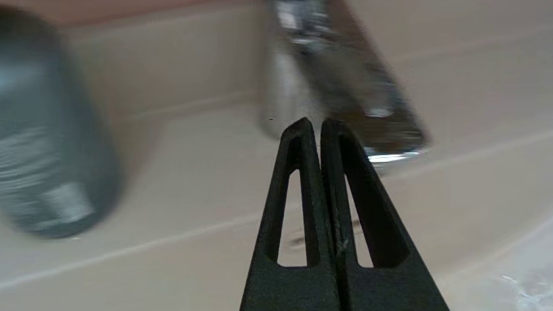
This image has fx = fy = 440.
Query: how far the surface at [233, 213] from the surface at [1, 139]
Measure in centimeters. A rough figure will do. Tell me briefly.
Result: Between the surface at [233, 213] and the surface at [1, 139], the distance is 15 centimeters.
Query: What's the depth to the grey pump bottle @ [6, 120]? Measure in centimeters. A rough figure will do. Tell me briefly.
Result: Seen from the camera, the grey pump bottle @ [6, 120] lies at a depth of 22 centimeters.
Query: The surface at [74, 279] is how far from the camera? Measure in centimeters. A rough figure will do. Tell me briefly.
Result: From the lens, the surface at [74, 279] is about 30 centimeters away.
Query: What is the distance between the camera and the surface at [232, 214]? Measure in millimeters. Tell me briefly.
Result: In this image, the depth of the surface at [232, 214] is roughly 312 millimeters.
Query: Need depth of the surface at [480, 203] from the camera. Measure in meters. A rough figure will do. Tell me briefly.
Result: In this image, the depth of the surface at [480, 203] is roughly 0.37 meters.
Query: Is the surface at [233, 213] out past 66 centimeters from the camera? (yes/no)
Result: No
